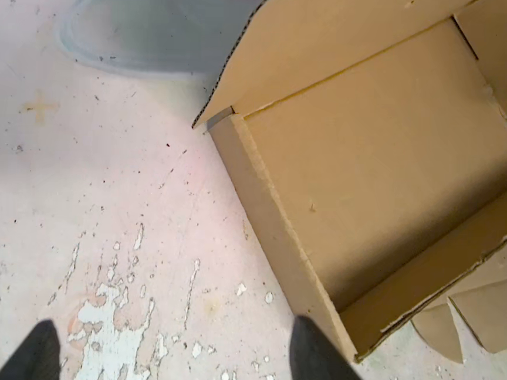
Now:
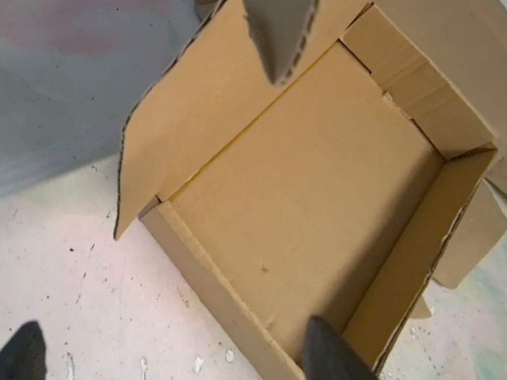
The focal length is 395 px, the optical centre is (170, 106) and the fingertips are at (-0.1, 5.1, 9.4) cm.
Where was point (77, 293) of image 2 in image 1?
[162, 181]
